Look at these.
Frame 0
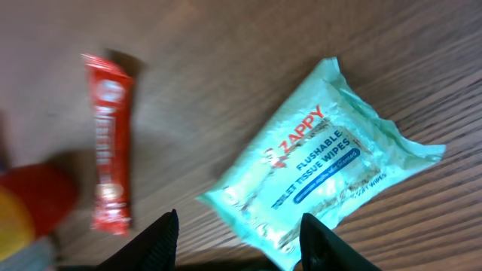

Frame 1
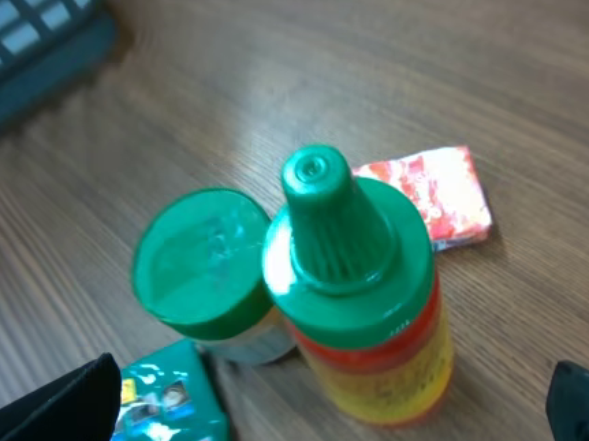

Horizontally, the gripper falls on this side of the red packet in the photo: left
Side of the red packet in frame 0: left.
